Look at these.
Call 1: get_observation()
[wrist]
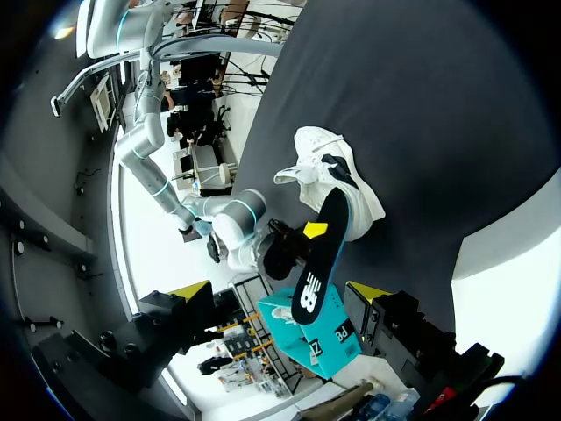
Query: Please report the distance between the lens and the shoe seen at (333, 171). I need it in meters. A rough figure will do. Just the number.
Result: 0.3
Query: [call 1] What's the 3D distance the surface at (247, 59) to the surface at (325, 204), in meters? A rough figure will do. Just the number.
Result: 2.8
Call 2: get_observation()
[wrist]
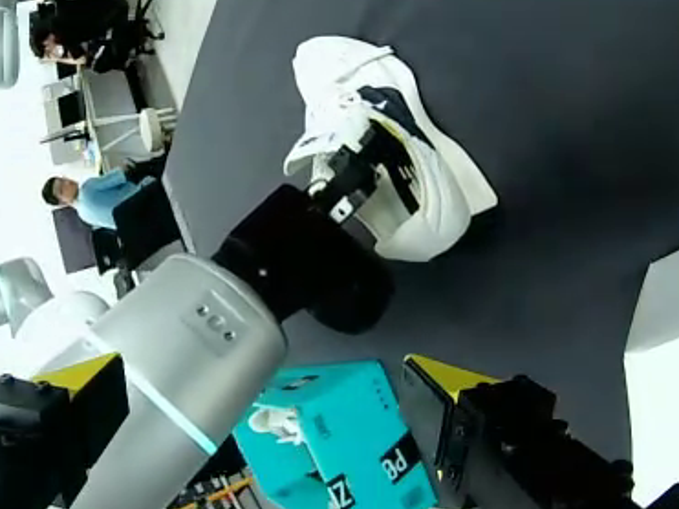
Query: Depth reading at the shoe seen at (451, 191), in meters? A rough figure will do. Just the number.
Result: 0.3
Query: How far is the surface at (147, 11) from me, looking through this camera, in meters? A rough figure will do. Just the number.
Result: 2.8
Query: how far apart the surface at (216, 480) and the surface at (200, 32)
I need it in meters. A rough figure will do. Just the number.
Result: 3.3
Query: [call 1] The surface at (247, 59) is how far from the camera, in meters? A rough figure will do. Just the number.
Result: 2.0
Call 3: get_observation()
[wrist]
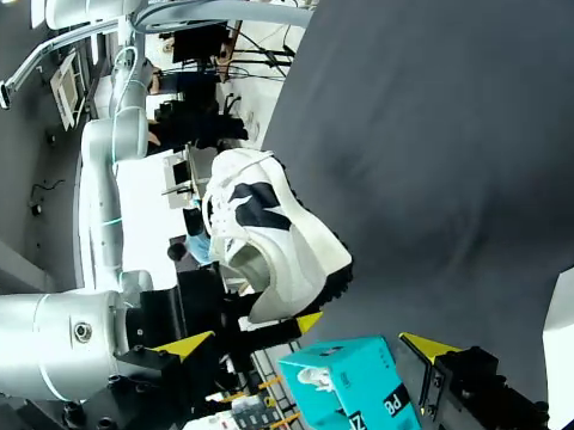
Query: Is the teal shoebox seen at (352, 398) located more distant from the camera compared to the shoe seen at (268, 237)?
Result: Yes
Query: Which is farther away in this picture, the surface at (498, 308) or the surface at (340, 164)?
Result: surface at (340, 164)
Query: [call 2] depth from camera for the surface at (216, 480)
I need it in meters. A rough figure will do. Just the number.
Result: 2.5
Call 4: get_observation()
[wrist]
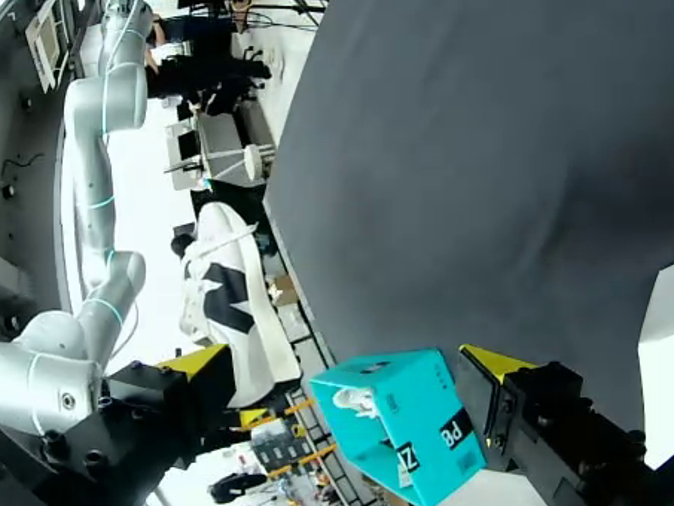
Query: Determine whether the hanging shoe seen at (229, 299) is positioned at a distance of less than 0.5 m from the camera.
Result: Yes
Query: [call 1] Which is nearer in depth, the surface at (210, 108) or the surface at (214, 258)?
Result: surface at (214, 258)
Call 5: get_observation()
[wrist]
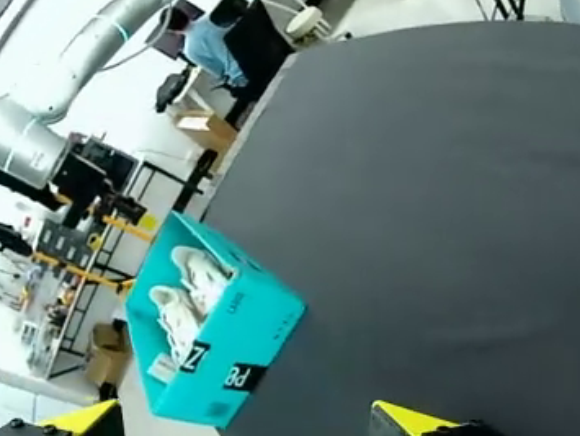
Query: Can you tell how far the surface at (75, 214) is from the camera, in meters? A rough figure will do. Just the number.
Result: 0.5
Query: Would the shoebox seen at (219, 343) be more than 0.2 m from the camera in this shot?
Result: Yes
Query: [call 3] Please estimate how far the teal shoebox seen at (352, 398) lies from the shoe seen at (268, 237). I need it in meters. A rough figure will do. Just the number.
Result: 0.4
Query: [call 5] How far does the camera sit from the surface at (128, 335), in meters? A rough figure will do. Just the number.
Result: 3.1
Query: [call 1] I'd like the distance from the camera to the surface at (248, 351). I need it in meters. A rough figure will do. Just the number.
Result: 2.2
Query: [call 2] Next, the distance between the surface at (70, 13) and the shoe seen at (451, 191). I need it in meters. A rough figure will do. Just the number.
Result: 3.5
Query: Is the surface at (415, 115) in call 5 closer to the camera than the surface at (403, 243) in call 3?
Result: No
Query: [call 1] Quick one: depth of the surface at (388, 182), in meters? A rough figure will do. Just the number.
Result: 0.3
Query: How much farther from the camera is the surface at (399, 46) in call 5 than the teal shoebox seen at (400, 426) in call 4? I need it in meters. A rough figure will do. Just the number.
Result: 0.3
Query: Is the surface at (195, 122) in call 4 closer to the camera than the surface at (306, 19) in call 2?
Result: No
